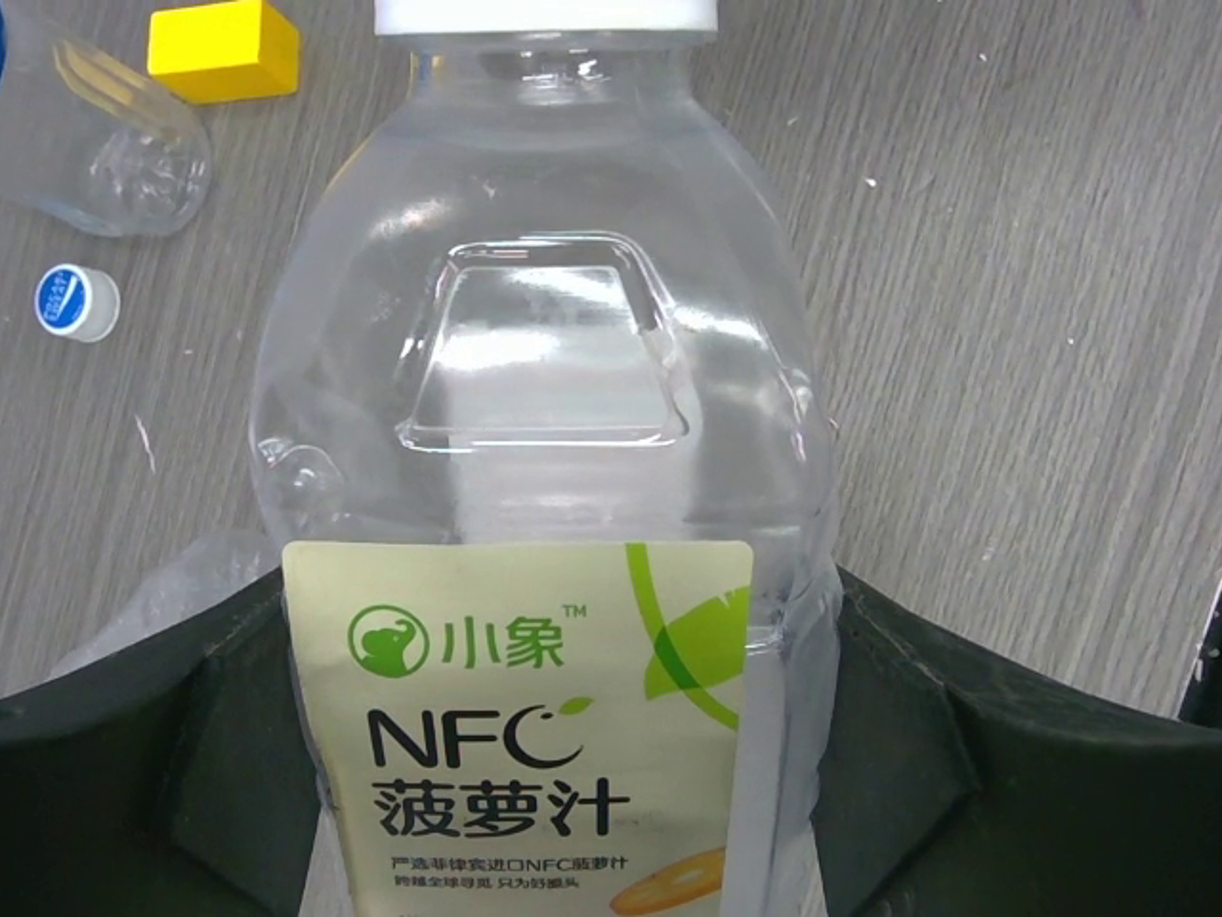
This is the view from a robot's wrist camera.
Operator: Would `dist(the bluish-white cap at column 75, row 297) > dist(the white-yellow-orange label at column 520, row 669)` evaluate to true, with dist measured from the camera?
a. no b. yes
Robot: b
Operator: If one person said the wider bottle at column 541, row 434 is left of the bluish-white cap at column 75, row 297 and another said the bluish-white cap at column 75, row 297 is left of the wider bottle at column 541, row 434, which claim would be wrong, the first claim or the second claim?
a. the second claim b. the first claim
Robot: b
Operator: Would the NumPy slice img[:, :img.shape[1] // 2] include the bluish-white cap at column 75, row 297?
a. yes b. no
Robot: a
